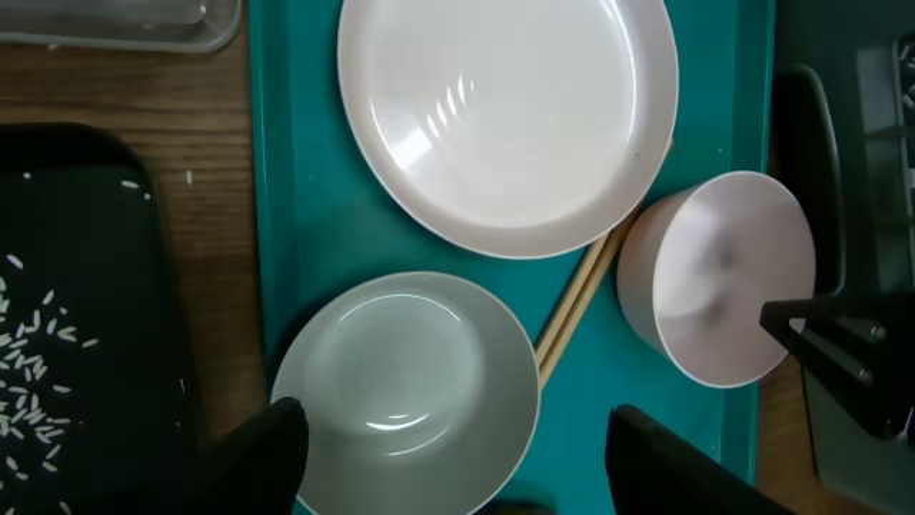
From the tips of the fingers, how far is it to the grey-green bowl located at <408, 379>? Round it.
15 centimeters

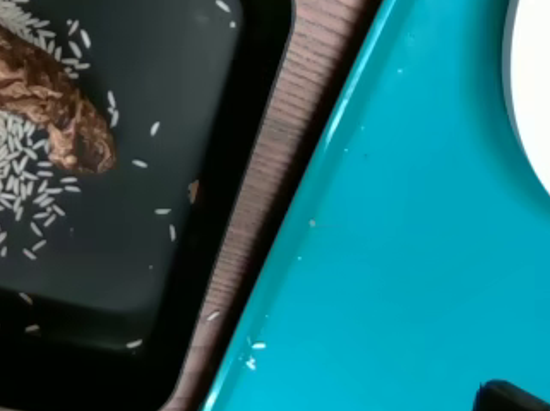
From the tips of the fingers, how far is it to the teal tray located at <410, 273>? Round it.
18 centimeters

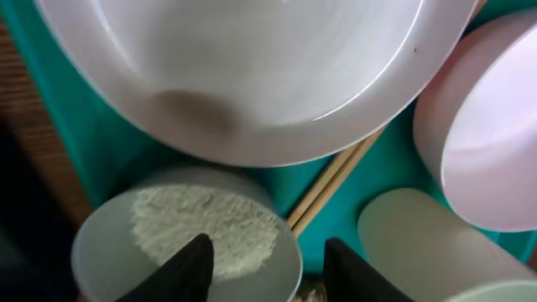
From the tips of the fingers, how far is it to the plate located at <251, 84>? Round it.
9 centimeters

